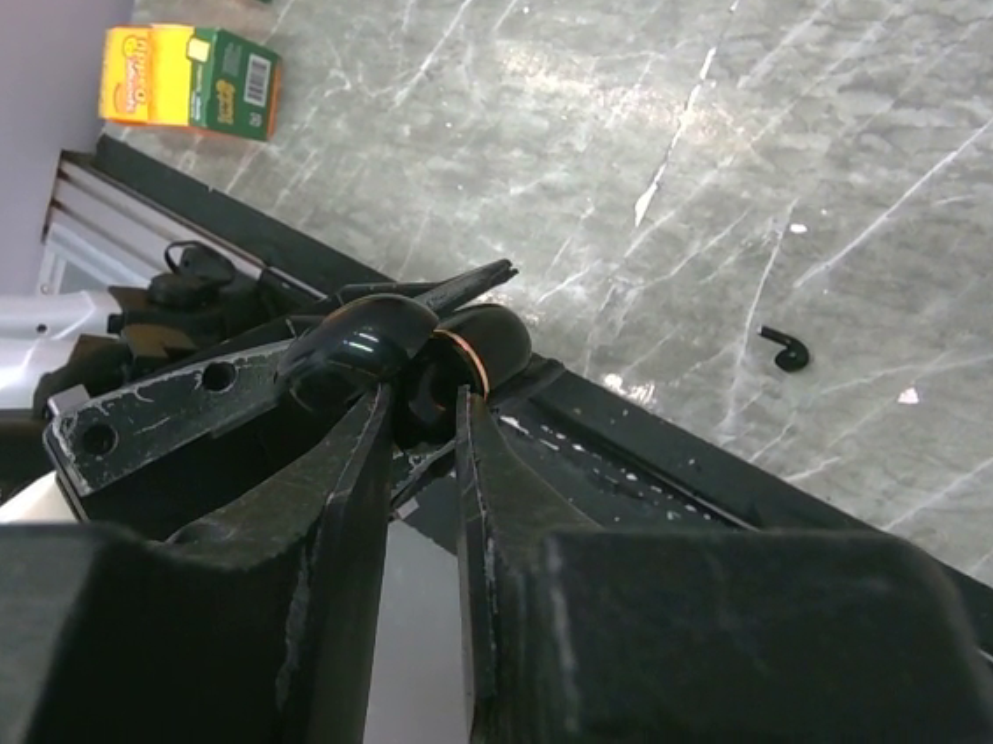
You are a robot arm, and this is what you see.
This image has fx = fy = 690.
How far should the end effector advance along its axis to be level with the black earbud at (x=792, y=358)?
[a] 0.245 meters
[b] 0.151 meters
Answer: [b]
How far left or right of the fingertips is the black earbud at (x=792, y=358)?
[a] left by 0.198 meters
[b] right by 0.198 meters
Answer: [b]
